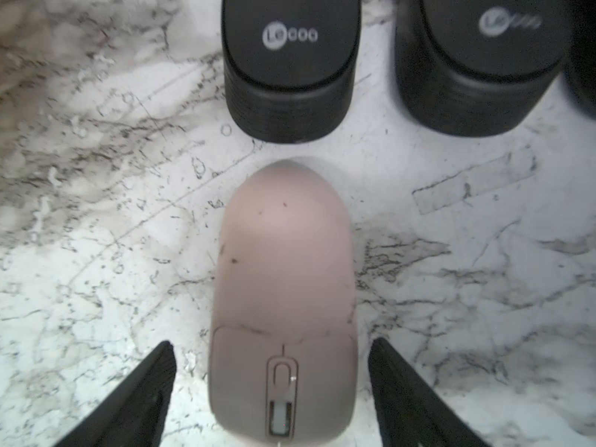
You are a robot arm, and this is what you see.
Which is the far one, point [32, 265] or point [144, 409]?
Point [32, 265].
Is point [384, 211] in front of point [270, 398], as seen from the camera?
No.
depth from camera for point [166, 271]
11.8 cm.
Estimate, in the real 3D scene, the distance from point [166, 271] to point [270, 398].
7.3 cm.
